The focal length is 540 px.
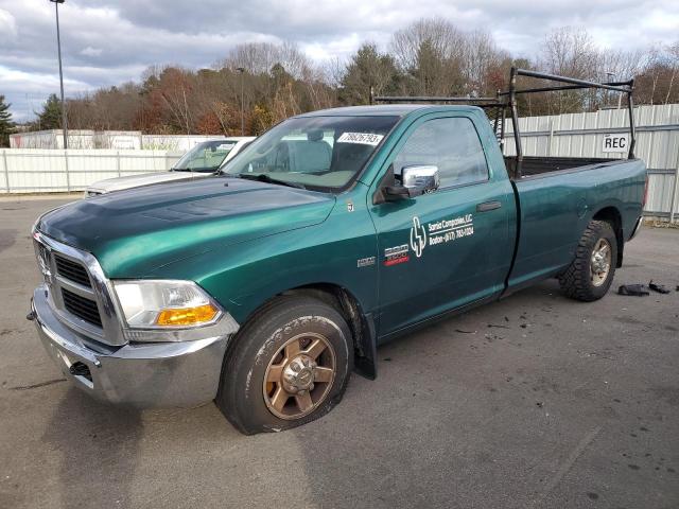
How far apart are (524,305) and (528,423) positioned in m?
2.50

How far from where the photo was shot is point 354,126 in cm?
379

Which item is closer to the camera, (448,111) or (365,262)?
(365,262)

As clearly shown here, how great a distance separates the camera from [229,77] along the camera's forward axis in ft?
172

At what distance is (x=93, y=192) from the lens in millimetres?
8766

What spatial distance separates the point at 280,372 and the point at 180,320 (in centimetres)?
68

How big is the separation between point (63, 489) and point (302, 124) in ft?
9.56

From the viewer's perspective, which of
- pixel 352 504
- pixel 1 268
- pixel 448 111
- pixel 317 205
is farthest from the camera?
pixel 1 268

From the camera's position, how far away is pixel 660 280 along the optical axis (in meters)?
6.59

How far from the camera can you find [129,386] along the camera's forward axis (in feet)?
8.46

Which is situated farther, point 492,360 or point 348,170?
point 492,360

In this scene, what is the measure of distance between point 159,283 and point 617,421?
2.74 metres

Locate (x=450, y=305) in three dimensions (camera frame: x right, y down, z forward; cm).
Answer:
(81, 37, 395)

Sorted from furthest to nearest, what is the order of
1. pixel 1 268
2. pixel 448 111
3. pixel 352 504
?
pixel 1 268 > pixel 448 111 > pixel 352 504

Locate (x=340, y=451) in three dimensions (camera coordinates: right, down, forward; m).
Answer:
(0.00, 1.07, 2.93)

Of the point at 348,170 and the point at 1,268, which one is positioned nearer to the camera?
the point at 348,170

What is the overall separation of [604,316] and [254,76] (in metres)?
50.6

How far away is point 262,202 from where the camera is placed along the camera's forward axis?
3066 millimetres

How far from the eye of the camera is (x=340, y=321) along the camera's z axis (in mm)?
3164

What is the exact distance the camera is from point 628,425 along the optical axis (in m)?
3.19

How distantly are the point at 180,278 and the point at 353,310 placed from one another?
1165mm

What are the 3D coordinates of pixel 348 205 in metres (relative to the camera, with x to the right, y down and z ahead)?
(0.05, -0.29, 3.19)

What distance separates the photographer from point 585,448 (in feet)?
9.69
